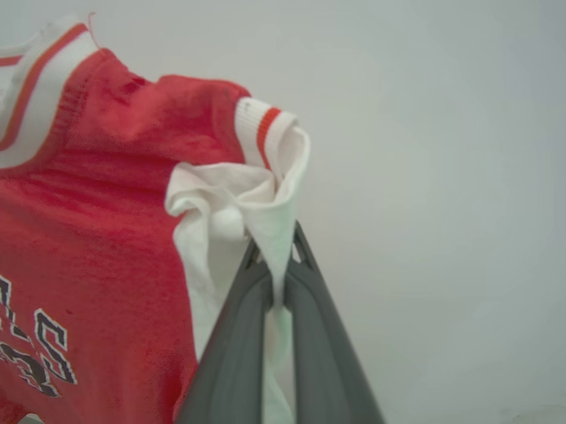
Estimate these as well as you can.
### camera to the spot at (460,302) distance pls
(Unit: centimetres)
33.3 cm

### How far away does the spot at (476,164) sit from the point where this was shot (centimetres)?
28.4 cm

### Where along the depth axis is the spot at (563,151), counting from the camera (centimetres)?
25.0 cm

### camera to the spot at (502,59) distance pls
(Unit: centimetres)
23.4 cm

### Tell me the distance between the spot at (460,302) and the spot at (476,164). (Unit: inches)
6.3 in

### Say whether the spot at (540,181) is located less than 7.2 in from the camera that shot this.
no

